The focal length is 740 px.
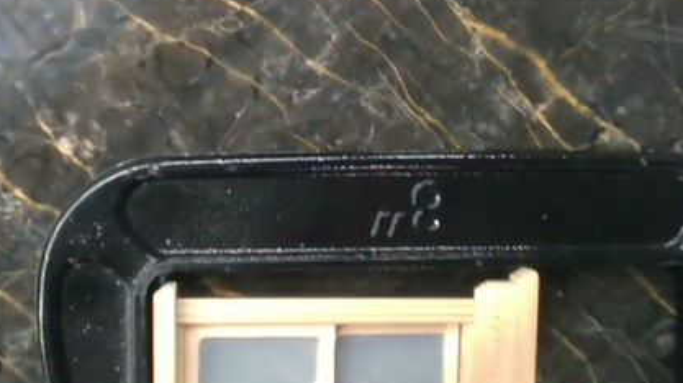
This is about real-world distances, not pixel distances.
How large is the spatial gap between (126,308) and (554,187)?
17.1 centimetres

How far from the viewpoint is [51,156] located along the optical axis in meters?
0.284

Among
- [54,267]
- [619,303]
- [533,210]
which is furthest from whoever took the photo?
[619,303]

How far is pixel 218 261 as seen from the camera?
27.7 cm

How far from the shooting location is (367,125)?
0.296 meters

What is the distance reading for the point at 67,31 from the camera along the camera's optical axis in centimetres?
28.2

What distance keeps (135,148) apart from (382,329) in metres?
0.121

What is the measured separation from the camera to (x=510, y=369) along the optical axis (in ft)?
0.938

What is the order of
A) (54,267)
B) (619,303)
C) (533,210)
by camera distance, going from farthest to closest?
1. (619,303)
2. (533,210)
3. (54,267)

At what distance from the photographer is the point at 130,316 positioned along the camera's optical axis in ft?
0.899

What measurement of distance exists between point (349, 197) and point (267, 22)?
0.075 metres

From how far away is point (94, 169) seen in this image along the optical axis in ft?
0.938

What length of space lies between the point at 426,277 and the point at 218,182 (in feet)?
0.302

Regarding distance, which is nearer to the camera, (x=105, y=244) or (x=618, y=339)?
(x=105, y=244)

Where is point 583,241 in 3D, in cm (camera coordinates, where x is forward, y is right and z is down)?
(29.4, 9.6, 2.0)

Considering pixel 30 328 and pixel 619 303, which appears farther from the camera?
pixel 619 303

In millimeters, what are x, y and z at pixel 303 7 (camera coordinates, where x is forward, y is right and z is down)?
(291, -15, -71)

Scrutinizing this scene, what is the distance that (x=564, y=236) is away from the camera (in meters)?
0.294

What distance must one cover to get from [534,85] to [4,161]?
0.689ft

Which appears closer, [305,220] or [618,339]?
[305,220]

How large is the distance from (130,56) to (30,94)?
0.040m

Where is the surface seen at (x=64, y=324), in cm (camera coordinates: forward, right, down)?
(27.3, -10.3, 5.0)

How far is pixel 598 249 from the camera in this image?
0.966 ft
